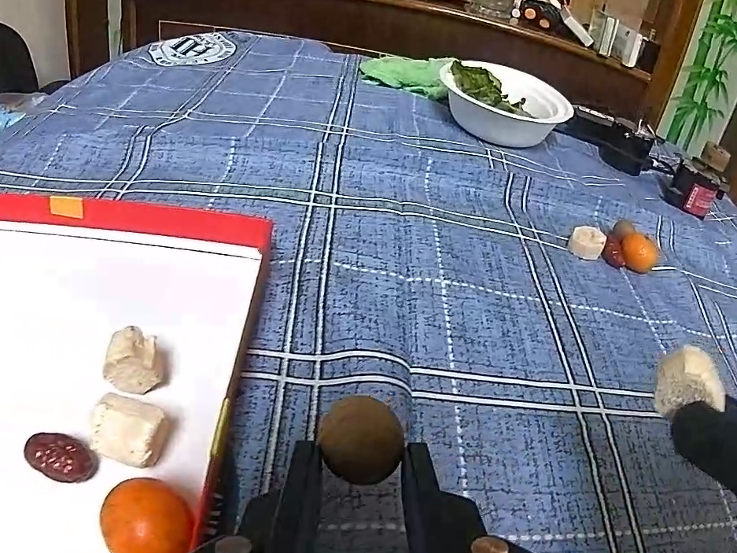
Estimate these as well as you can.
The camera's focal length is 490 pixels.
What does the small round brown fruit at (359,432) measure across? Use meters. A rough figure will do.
0.02

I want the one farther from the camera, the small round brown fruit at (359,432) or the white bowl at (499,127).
white bowl

